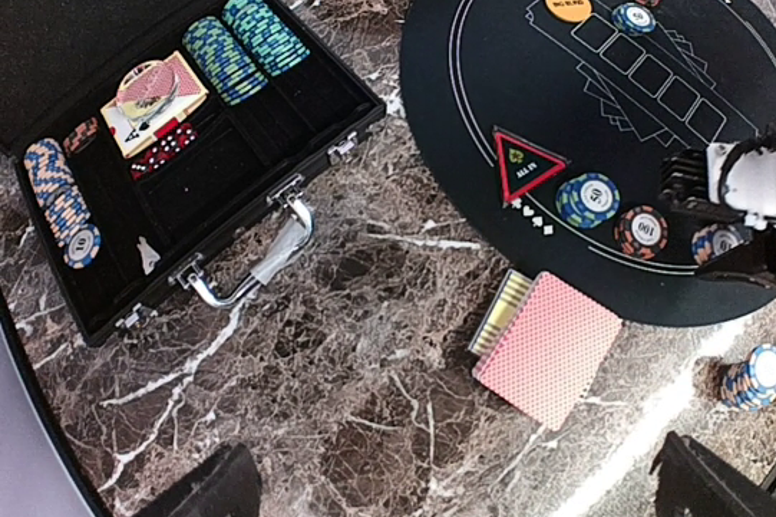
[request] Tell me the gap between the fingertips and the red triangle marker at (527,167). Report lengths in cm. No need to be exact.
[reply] 32cm from the fingertips.
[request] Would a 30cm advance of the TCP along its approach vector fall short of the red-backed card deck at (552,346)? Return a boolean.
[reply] false
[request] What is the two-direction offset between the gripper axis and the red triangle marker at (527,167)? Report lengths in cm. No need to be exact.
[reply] Move 6cm right and 4cm down.
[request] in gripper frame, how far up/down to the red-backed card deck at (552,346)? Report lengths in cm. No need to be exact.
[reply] Move the gripper 12cm down.
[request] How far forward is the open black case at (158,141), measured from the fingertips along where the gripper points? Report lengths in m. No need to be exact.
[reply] Around 0.29m forward.
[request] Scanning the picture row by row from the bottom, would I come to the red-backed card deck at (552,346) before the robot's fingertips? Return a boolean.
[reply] False.
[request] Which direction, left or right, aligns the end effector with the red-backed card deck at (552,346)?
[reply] I'm going with right.
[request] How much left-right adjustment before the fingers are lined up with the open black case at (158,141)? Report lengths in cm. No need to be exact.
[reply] It's 24cm left.
